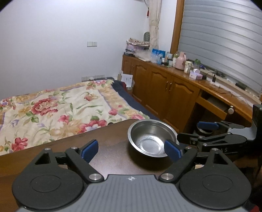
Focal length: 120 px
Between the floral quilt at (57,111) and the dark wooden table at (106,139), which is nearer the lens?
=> the dark wooden table
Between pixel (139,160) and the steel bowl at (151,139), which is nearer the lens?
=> pixel (139,160)
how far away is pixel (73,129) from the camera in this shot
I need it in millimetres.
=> 705 millimetres
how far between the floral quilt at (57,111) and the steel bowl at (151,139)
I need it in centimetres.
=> 79.7 centimetres
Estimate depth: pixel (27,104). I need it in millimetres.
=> 820 millimetres
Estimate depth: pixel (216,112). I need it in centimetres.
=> 93.8 centimetres
